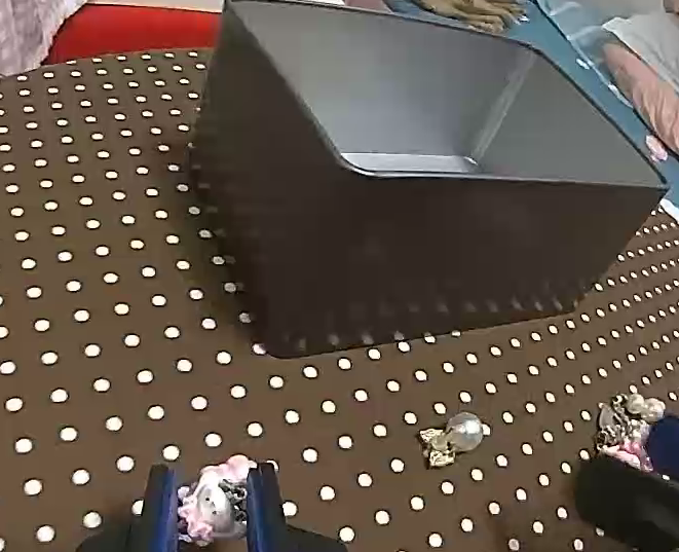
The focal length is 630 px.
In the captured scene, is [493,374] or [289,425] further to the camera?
[493,374]

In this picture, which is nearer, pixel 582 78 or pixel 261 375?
pixel 261 375

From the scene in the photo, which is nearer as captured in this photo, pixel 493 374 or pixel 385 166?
pixel 493 374

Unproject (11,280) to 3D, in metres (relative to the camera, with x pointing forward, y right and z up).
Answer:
(0.170, -0.096, 0.000)

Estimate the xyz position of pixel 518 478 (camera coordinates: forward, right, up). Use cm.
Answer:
(18.6, 5.7, -6.1)

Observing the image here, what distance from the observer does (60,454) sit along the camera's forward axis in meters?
0.14

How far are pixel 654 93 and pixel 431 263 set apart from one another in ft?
4.84

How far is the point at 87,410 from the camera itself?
15.2 centimetres

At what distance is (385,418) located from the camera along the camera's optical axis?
0.18 metres

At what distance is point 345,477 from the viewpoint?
16.6 centimetres

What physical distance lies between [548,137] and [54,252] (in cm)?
20.1

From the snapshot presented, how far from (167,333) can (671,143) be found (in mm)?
1460

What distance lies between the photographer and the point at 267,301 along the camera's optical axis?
0.18 metres

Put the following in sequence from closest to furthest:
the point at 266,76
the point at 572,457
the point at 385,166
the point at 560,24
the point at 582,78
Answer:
the point at 266,76, the point at 572,457, the point at 385,166, the point at 582,78, the point at 560,24

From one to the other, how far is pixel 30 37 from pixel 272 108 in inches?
31.40

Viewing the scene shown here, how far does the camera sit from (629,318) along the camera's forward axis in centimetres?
26.9

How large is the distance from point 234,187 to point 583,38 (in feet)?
5.45

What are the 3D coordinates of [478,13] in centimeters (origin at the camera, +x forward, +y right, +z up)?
(135.8, 33.7, 59.6)

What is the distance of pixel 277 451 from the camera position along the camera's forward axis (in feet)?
0.54

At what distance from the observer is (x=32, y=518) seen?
0.13 metres

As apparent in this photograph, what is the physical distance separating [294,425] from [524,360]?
96mm

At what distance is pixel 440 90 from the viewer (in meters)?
0.26

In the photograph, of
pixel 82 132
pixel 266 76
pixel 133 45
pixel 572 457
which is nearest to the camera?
pixel 266 76
